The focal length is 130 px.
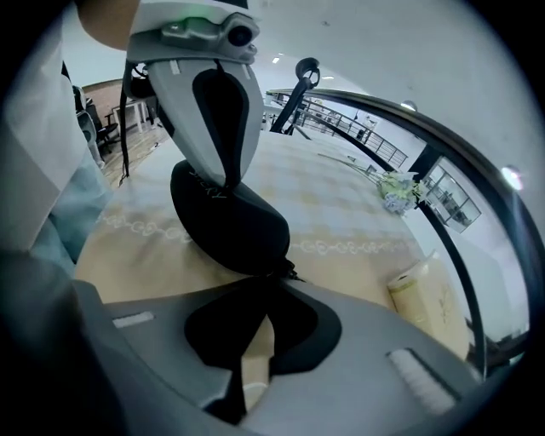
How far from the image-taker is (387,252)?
0.163 metres

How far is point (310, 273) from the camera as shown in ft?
0.401

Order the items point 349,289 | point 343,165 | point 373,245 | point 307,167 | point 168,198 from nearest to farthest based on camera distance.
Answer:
point 349,289 → point 168,198 → point 373,245 → point 307,167 → point 343,165

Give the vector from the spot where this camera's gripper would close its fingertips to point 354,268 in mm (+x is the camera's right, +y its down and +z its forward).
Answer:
(108, 13, 29)

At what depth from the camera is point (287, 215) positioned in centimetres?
16.9

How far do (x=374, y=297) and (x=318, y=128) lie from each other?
4442mm

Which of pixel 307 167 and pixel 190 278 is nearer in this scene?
pixel 190 278

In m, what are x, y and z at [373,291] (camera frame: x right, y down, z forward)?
(0.122, 0.093, 0.118)

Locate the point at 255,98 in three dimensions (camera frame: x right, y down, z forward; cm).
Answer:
(-1.7, -12.0, 10.6)

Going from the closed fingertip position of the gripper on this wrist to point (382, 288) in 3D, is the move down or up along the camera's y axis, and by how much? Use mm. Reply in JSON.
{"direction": "down", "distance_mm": 42}

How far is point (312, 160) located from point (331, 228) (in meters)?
0.223

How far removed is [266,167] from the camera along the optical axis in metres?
0.241

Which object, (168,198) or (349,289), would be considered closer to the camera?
(349,289)

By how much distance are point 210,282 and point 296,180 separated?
204 mm

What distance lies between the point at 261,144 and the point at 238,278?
1.059 ft

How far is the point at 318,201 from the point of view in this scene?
205 millimetres

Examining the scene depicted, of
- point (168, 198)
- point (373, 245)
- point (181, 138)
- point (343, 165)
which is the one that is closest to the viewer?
point (181, 138)

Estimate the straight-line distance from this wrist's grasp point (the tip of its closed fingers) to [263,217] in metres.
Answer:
0.051

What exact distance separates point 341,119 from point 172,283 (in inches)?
209.57

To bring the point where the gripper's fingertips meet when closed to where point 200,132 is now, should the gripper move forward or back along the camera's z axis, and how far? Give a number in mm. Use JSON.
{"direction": "back", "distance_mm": 22}

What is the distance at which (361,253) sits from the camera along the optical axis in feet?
0.501

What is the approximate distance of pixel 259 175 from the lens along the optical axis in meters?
0.216

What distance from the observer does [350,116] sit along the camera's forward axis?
11.795ft

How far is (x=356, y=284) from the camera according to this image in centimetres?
12.1

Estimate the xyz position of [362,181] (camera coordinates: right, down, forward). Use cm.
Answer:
(25.3, -9.2, 31.3)

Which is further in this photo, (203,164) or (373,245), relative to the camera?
(373,245)

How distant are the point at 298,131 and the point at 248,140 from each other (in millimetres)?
1334
